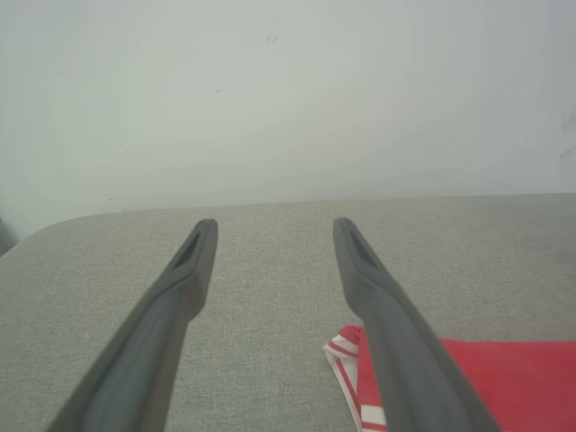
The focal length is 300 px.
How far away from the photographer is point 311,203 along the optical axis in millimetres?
487

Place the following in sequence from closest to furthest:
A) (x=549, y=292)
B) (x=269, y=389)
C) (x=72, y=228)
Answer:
(x=269, y=389), (x=549, y=292), (x=72, y=228)

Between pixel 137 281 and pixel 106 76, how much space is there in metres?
0.44

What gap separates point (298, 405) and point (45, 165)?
71.1 centimetres

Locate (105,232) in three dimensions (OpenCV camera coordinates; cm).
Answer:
(-25.9, 2.3, 41.6)

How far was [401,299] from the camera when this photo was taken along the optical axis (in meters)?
0.07

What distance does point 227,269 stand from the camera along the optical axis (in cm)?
33.0

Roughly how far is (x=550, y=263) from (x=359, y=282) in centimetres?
38.7

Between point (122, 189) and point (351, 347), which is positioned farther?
point (122, 189)

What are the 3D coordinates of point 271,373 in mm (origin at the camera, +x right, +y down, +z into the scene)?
(-12, 121, 228)

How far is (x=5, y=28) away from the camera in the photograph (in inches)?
19.02

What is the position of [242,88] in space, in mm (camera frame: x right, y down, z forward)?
(-89, -253, 574)

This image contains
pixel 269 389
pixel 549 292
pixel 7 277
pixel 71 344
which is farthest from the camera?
pixel 7 277

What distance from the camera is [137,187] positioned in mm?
658

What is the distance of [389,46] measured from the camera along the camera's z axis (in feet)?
1.84

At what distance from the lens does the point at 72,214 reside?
678 mm

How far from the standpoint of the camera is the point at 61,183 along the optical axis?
2.097 ft

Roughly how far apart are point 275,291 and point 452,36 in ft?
2.00

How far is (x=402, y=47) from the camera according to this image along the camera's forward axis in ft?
1.85

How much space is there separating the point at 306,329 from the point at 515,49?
0.72 meters

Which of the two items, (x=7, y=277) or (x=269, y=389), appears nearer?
(x=269, y=389)

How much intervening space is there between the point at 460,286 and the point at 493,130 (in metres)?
0.55
